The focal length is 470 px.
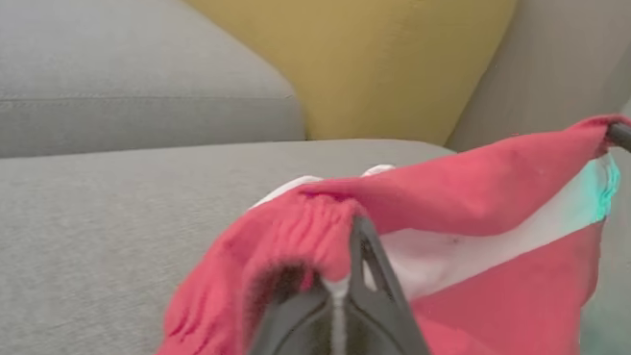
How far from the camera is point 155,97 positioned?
542 mm

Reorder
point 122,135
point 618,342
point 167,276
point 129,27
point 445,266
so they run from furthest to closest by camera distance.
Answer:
point 129,27, point 122,135, point 618,342, point 167,276, point 445,266

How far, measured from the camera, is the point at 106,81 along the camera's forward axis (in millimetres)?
503

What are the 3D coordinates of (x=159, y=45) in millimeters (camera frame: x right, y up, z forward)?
(-193, 164, 598)

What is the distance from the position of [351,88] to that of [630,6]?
45.5 centimetres

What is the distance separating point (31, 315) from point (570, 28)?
0.854 metres

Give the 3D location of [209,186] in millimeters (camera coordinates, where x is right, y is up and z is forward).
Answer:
(-71, -6, 321)

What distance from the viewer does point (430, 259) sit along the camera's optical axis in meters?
0.171

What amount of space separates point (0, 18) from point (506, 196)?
53.0cm

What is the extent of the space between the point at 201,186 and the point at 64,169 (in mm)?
82

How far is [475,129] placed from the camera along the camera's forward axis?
0.901 meters

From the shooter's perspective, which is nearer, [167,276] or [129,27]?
[167,276]

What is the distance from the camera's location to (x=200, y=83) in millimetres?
597

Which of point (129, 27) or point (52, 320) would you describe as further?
point (129, 27)

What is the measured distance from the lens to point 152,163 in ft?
1.076

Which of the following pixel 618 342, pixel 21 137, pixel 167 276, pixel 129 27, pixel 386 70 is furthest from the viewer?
pixel 386 70

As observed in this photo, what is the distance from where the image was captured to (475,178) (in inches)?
6.93

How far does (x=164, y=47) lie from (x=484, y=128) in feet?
1.942

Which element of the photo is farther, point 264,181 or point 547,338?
point 264,181

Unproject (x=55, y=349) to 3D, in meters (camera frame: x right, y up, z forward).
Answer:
(-0.098, -0.065, 0.176)

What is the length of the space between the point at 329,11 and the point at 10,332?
2.135 ft

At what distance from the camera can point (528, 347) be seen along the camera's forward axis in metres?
0.191

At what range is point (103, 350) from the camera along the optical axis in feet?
0.595
